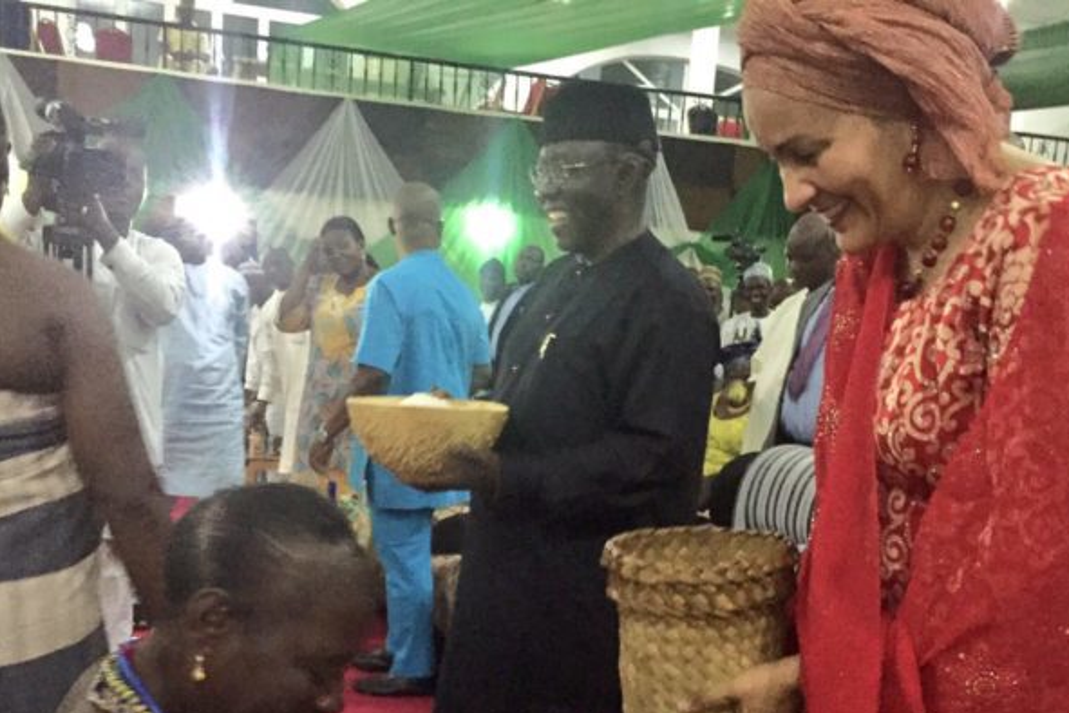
Query: At what distance from the camera does the woven basket at (695, 625) appear?
[a] 2.24m [b] 4.22m
Result: a
Query: Does the spot at pixel (22, 489) sit beyond the 4m mark from the camera?
[a] No [b] Yes
Result: a
Query: Quick one: depth of the video camera at (76, 174)?
[a] 12.00m [b] 8.05m [c] 5.41m [d] 3.63m
Result: d
Query: Is it the case that the spot at pixel (445, 473) lies farther from the camera than the spot at pixel (990, 699)?
[a] Yes [b] No
Result: a
Query: Is the spot at pixel (420, 351) less than 2.9m away from where the picture was taken?
[a] Yes [b] No
Result: b
